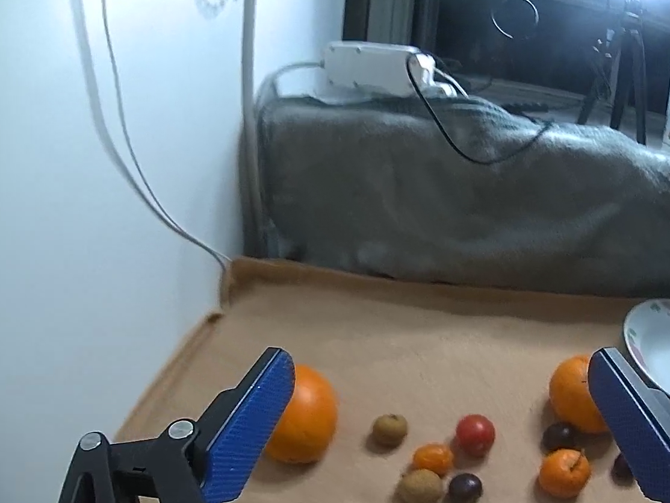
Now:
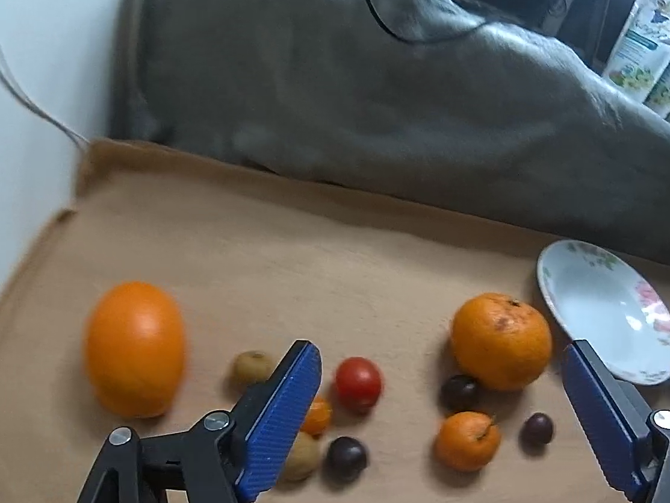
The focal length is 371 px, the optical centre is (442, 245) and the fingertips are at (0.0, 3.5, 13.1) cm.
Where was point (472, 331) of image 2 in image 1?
[563, 385]
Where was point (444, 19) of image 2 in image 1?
[509, 136]
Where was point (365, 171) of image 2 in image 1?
[469, 270]
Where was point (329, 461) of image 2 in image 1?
[450, 492]
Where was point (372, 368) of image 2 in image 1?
[486, 421]
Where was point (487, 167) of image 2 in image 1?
[568, 251]
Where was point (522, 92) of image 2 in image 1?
[585, 182]
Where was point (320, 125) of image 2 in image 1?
[428, 238]
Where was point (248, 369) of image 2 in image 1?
[387, 427]
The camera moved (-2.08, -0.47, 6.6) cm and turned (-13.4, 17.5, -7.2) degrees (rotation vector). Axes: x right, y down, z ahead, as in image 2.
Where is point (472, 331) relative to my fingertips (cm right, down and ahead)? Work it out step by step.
Match in image 1: (563, 385)
Lens distortion: too large to triangulate
Depth ≈ 22.8 cm
Right of the camera = (x − centre x) × depth / focal length = (472 − 442) × 22.8 / 371 = 1.8 cm
Down from the camera = (y − centre y) × depth / focal length = (331 − 245) × 22.8 / 371 = 5.3 cm
From the fingertips = (right, down, depth) − fingertips = (1.8, 5.3, 22.8) − (0.0, 3.5, 13.1) = (1.8, 1.8, 9.7) cm
Is that point where the fingertips would close? no
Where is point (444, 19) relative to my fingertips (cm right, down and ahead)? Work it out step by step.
Match in image 1: (509, 136)
Lens distortion: too large to triangulate
Depth ≈ 25.0 cm
Right of the camera ≈ 0.2 cm
Down from the camera ≈ -17.6 cm
From the fingertips = (right, down, depth) − fingertips = (0.2, -17.6, 25.0) − (0.0, 3.5, 13.1) = (0.2, -21.1, 11.9) cm
Is that point where the fingertips would close? no
